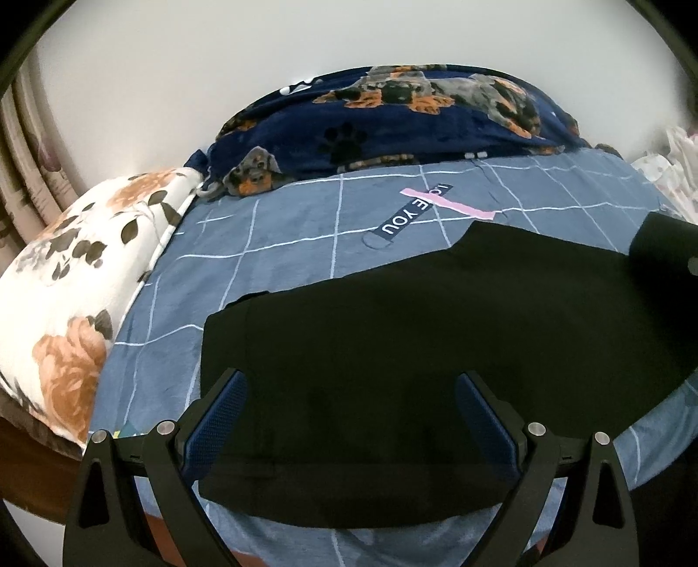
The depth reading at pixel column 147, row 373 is 22 cm.
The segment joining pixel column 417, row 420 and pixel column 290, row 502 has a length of 9 cm.
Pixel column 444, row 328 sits 18 cm from the camera.
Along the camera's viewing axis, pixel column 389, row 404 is 15 cm out.
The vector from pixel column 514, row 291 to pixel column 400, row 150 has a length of 29 cm.
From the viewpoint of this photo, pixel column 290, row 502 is 12 cm away.
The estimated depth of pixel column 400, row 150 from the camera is 37 cm.
